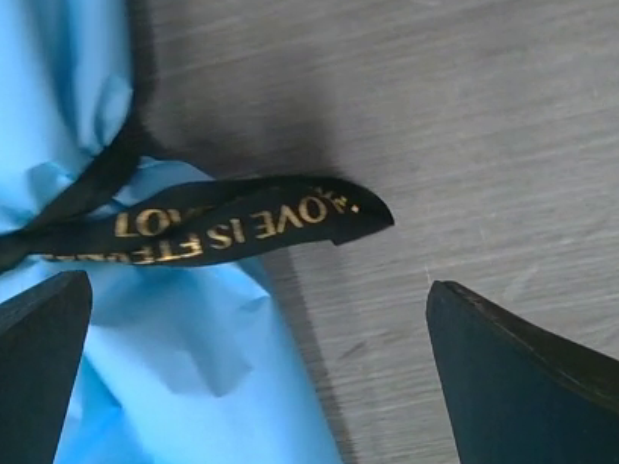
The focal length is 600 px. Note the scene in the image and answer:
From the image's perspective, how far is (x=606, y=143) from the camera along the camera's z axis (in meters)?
0.250

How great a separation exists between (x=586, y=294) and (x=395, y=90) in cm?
12.2

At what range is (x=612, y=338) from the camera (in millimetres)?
272

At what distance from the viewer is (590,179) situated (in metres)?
0.254

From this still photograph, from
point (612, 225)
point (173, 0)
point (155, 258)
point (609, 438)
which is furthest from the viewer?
point (612, 225)

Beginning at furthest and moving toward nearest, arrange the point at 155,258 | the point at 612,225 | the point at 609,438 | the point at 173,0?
the point at 612,225, the point at 173,0, the point at 155,258, the point at 609,438

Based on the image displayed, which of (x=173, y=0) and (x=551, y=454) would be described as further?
(x=173, y=0)

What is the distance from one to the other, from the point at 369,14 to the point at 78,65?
4.54 inches

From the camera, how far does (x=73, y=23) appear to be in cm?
19.4

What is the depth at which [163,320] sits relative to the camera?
0.687ft

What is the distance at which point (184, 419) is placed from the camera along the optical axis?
0.211 metres

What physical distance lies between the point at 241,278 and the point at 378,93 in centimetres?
9.5

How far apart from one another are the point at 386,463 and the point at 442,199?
0.426 feet

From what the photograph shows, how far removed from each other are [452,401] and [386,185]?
0.441ft

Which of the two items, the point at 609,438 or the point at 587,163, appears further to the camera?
the point at 587,163

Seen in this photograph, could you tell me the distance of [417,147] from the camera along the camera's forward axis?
25.2cm

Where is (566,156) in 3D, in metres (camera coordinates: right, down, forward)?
(0.106, -0.031, 0.252)

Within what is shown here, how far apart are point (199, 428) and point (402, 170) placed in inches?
5.18

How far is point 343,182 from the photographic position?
247mm

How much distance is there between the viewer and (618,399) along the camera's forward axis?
78mm

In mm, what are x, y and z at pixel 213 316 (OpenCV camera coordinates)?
(-35, 31, 215)

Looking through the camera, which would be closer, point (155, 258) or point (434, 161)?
point (155, 258)

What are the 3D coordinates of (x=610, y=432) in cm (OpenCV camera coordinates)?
(3.6, 2.4, 7.5)
